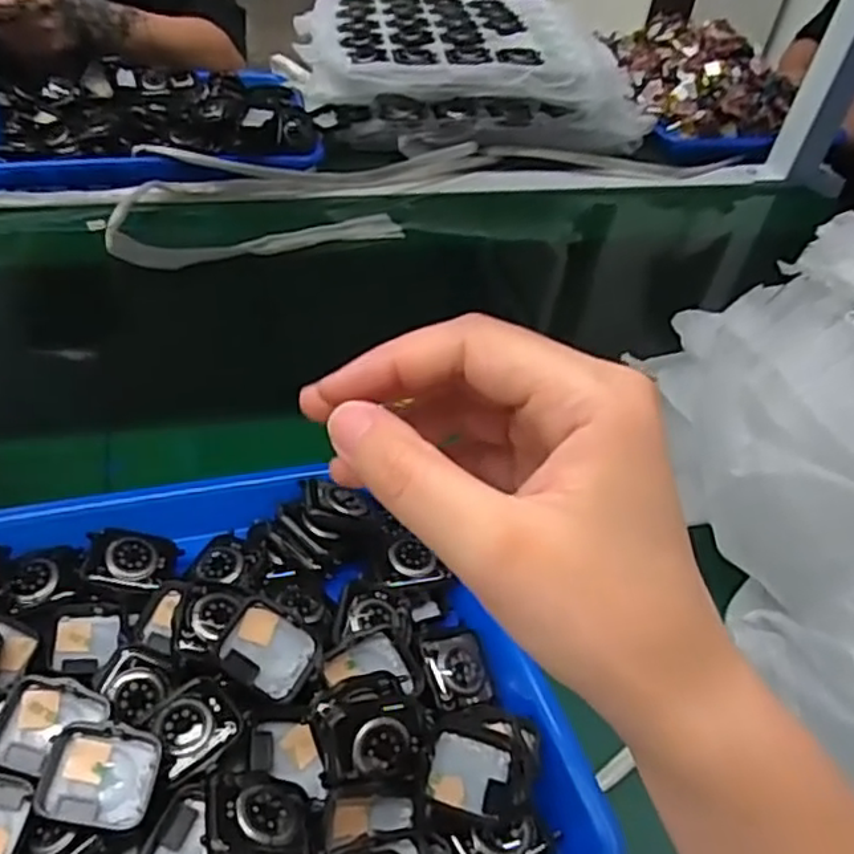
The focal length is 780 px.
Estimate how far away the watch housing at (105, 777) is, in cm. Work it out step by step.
Edge pixels: (45, 762), (154, 790)
Physical size ≈ 4.2 cm
Size in the image = √((154 - 45)² + (790 - 762)²) = 113 px
Distance = focal length × physical size / size in the image = 780 × 4.2 / 113 = 29.0 cm
